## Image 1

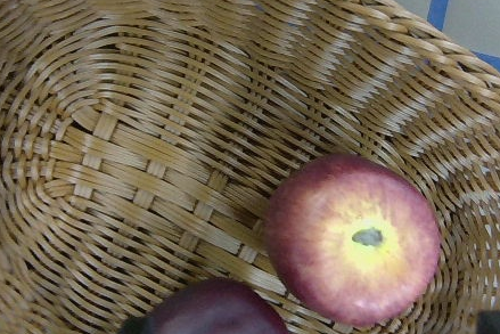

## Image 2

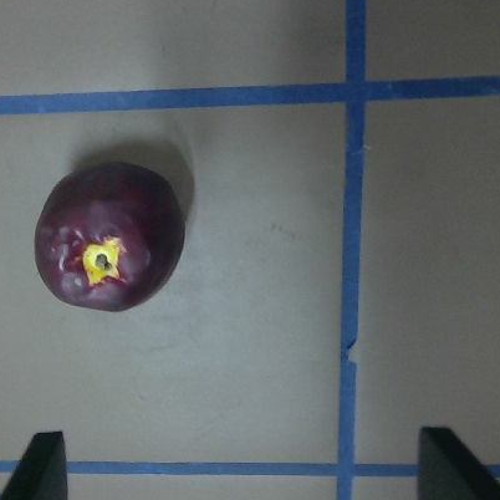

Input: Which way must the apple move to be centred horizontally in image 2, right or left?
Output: right
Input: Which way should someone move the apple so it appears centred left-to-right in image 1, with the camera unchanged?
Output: left
